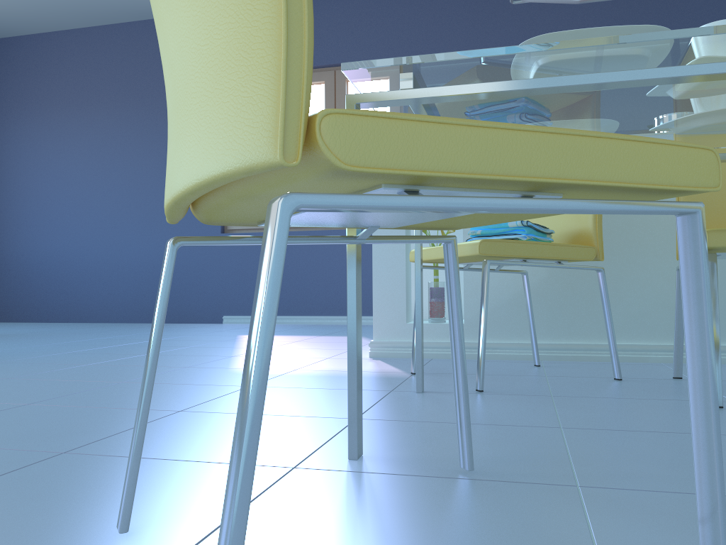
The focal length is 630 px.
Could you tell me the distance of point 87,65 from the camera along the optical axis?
5317mm

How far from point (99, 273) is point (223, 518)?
5.31 m

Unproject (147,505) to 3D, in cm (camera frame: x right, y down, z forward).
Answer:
(-26, 28, 75)

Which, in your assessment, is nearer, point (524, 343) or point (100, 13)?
point (524, 343)

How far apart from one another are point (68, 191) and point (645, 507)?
5482mm

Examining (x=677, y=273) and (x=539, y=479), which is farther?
(x=677, y=273)

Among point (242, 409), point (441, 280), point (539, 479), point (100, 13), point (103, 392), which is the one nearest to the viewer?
point (242, 409)

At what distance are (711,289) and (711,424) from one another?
0.92 meters

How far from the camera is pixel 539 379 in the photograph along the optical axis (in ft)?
5.82

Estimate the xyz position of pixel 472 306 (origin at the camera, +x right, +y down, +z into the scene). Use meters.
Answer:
(0.40, 0.12, 2.31)

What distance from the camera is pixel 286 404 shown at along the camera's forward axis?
1.42 m

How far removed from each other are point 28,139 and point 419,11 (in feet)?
11.5

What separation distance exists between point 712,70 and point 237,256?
14.3ft

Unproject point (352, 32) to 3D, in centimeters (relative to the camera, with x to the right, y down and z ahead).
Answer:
(-8, -181, 475)

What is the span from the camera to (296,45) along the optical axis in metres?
0.39

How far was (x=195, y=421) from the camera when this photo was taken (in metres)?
1.24

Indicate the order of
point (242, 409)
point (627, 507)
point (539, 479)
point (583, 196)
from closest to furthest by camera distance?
point (242, 409) → point (583, 196) → point (627, 507) → point (539, 479)

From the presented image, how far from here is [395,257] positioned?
239 centimetres

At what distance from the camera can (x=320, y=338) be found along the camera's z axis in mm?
3382

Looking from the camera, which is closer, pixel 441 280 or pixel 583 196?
pixel 583 196

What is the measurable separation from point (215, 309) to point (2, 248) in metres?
2.10

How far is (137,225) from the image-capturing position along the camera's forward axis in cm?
516

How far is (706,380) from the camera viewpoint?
0.55 metres
